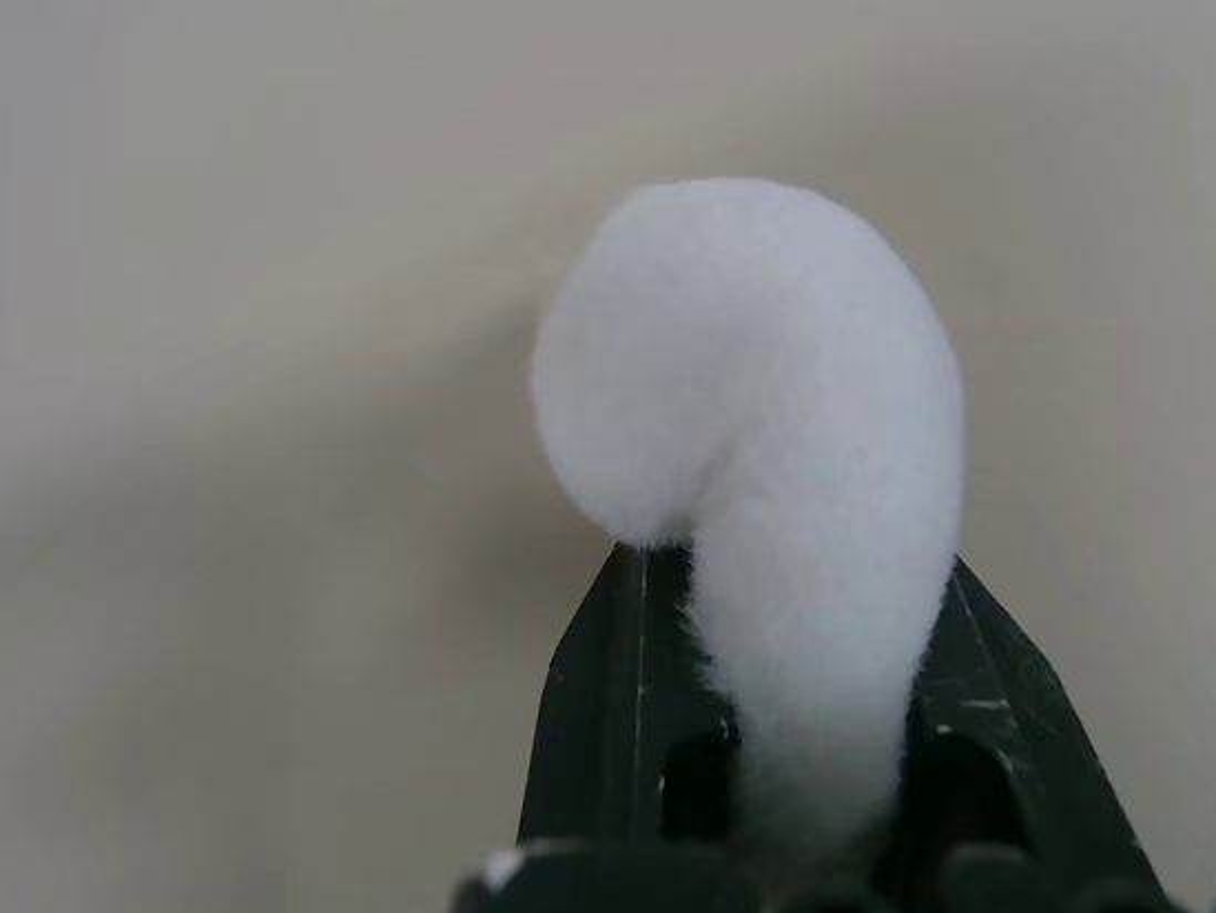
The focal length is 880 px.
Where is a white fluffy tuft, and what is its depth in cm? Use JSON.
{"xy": [747, 384], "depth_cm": 6.5}
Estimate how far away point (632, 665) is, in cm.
6.3
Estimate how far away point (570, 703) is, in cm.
6.2
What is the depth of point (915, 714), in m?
0.062
